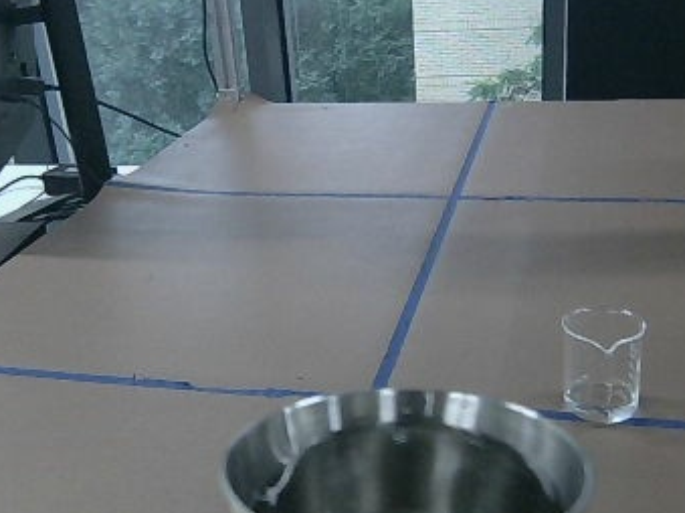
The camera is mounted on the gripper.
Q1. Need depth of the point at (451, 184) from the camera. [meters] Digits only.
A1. 1.018

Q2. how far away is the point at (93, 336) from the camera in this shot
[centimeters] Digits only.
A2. 73.8

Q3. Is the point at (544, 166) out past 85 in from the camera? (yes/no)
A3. No

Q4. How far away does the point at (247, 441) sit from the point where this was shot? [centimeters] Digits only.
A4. 22.3

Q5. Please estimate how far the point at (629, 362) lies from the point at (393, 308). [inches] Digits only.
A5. 8.7

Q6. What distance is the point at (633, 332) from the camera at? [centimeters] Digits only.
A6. 59.1

